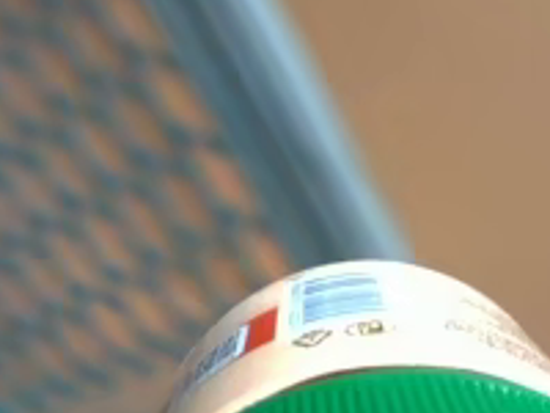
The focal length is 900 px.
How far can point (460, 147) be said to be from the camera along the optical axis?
0.610m

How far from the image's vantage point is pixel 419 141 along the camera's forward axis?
0.628m

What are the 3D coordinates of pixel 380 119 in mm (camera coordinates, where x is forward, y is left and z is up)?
(642, -78, 62)

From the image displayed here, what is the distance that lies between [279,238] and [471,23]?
0.974 feet

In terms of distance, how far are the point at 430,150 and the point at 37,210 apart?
1.015ft

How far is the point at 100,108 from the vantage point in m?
0.367

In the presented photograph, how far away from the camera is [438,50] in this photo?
599mm

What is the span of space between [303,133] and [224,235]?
5.9 centimetres

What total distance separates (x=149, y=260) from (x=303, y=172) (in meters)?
0.088

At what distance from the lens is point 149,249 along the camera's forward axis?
1.248 ft

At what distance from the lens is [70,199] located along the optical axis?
0.392m

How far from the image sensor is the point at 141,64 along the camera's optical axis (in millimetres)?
349

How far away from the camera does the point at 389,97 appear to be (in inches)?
24.93

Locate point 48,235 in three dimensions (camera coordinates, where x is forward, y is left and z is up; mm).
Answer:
(405, 96, -13)

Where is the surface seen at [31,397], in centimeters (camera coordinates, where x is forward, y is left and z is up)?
(44.3, 11.3, -9.1)

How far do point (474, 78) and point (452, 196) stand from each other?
88 mm

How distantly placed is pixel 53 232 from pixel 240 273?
0.303ft

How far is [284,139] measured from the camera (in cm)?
33.0
